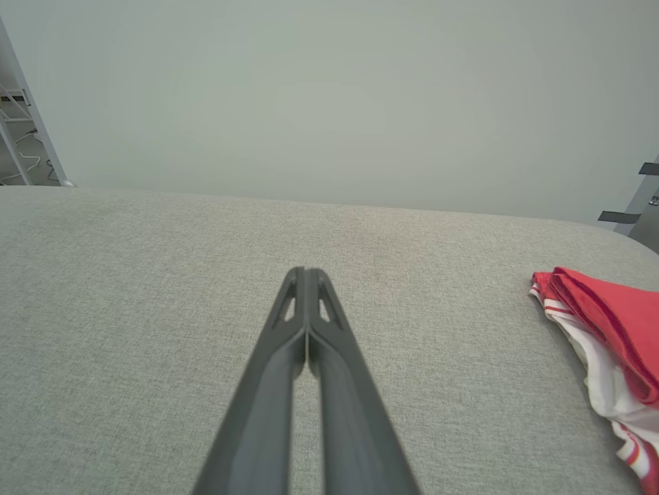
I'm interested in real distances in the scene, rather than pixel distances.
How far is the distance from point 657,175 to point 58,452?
856mm

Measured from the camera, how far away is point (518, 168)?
618 mm

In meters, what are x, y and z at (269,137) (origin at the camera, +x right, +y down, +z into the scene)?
(-0.116, -0.210, 0.637)

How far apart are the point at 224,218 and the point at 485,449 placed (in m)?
0.339

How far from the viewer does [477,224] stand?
0.440 meters

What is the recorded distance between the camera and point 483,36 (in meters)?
0.511

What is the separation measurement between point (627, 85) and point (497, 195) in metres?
0.236

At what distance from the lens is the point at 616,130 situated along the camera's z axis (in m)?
0.562

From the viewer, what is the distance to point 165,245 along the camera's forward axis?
0.345m

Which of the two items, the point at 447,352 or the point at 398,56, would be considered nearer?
the point at 447,352

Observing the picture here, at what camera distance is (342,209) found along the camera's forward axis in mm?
462

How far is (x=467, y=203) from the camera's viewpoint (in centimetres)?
66.7

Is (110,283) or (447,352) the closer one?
(447,352)

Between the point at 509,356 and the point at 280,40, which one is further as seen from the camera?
the point at 280,40

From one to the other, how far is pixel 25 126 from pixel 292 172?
240.5 centimetres

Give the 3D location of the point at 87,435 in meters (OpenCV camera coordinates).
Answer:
(-0.150, 0.117, 0.192)

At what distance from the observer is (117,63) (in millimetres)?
586
